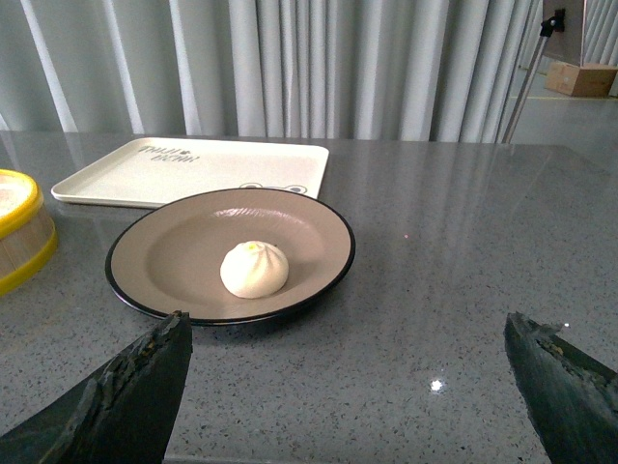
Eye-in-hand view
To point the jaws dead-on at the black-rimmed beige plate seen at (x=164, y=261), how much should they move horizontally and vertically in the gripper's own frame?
14.7 centimetres left, 13.4 centimetres down.
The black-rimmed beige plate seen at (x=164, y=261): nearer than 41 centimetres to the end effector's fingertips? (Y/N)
Y.
